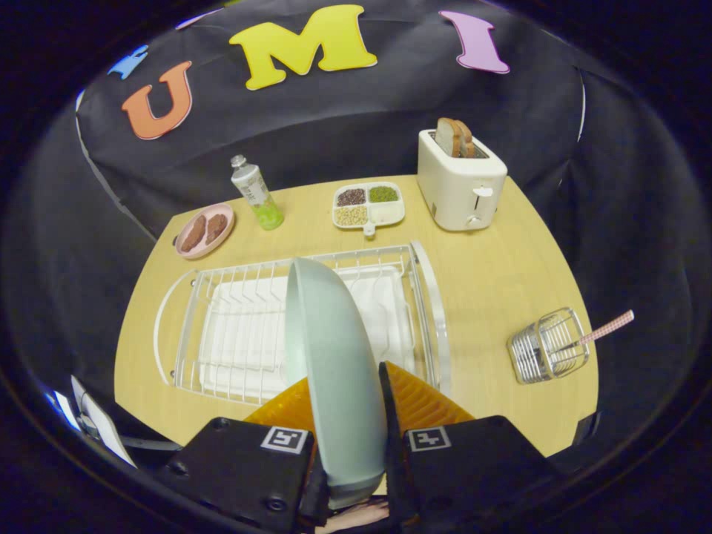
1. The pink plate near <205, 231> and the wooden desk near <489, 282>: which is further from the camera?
pink plate
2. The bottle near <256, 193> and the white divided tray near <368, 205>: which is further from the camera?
white divided tray
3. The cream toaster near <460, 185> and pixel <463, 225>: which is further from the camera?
pixel <463, 225>
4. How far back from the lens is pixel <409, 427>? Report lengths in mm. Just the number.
69
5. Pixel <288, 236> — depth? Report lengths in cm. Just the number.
54.4
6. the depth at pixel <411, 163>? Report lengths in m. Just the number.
0.667
